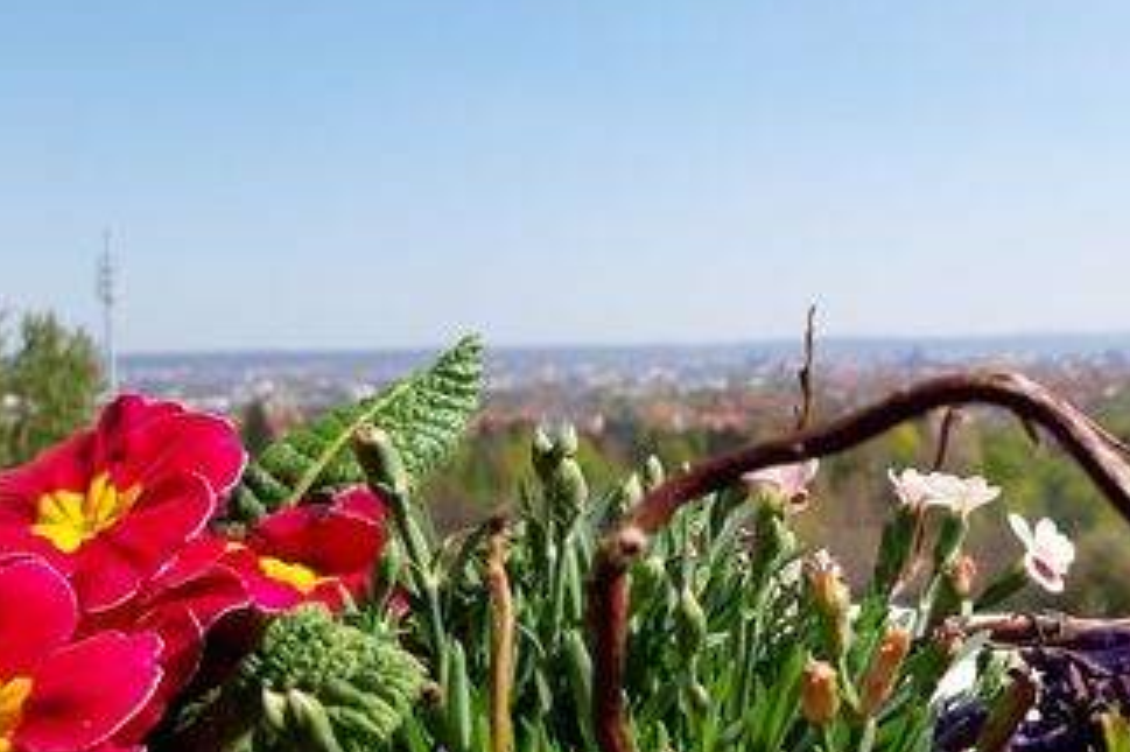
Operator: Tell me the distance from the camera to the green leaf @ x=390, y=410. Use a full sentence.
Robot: The scene depth at the green leaf @ x=390, y=410 is 54.4 centimetres.
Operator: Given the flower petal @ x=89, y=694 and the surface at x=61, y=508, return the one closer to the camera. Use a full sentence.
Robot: For the flower petal @ x=89, y=694 versus the surface at x=61, y=508, closer to the camera is the flower petal @ x=89, y=694.
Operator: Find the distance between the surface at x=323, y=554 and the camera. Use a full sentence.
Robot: The surface at x=323, y=554 sits 50.7 centimetres from the camera.
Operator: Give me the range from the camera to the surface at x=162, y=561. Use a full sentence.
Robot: The surface at x=162, y=561 sits 46.6 centimetres from the camera.
